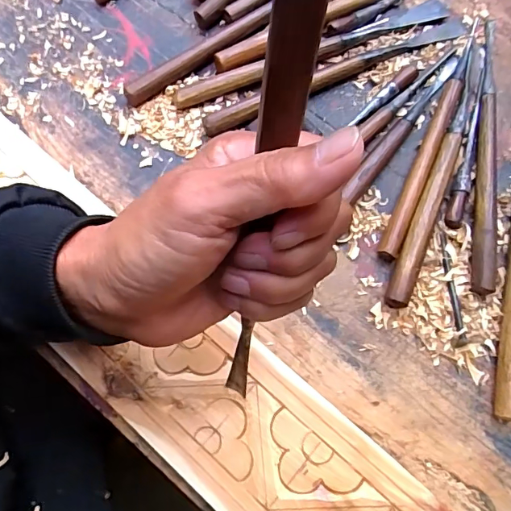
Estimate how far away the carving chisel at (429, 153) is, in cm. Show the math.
Edge pixels: (477, 24), (379, 256)
True span ≈ 20.8 cm
Span in the image = √((477 − 379)² + (256 − 24)²) = 252 px
Focal length ≈ 460 px
Depth = focal length × true span / span in the image = 460 × 20.8 / 252 = 38.0 cm
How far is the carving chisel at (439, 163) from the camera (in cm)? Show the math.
Edge pixels: (478, 46), (389, 306)
True span ≈ 22.1 cm
Span in the image = √((478 − 389)² + (306 − 46)²) = 275 px
Depth = focal length × true span / span in the image = 460 × 22.1 / 275 = 37.0 cm
